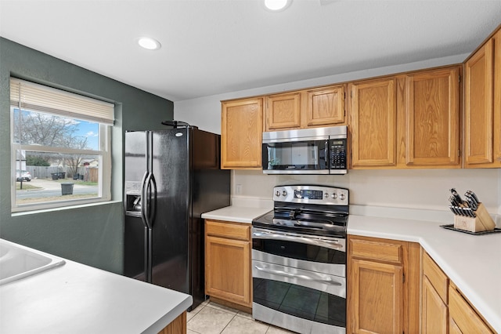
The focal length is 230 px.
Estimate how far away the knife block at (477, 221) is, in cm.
162.1
